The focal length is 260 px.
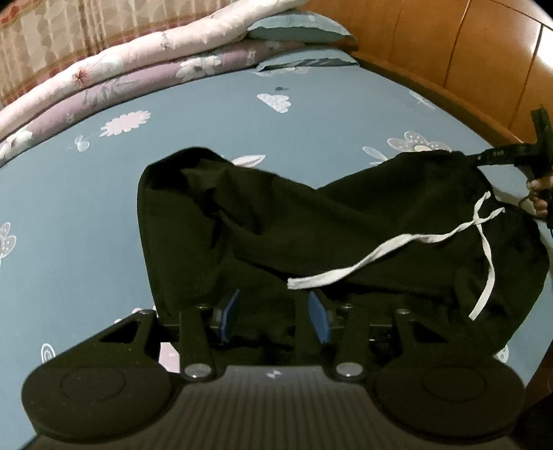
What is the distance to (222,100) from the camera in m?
0.604

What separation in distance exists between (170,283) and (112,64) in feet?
2.777

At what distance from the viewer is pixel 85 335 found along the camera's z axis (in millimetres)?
224

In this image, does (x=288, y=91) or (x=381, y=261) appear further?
(x=288, y=91)

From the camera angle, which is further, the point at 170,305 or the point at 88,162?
the point at 88,162

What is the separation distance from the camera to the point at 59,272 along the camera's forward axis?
275 millimetres

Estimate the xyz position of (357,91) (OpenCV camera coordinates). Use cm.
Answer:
(25.1, -42.8, 66.5)

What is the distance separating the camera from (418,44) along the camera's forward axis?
23.43 inches

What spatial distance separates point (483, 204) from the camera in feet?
0.987

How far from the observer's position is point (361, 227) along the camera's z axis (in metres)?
0.251

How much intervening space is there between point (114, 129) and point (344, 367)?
2.357 feet

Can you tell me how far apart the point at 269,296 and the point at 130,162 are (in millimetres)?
397

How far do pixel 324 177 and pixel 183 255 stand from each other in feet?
0.819

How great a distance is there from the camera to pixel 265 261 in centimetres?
23.6

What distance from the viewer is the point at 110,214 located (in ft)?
1.135

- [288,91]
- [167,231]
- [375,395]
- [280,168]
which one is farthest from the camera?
[288,91]

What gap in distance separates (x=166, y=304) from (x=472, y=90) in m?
0.890

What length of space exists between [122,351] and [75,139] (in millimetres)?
780

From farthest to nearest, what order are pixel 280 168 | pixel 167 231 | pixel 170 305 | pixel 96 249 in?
pixel 280 168 → pixel 96 249 → pixel 167 231 → pixel 170 305

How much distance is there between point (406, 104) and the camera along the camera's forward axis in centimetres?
62.7

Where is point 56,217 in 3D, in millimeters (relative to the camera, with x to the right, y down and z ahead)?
(-398, -29, 345)

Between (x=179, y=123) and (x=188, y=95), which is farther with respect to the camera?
(x=188, y=95)

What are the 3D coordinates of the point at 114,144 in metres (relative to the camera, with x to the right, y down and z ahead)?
(-0.368, -0.205, 0.487)
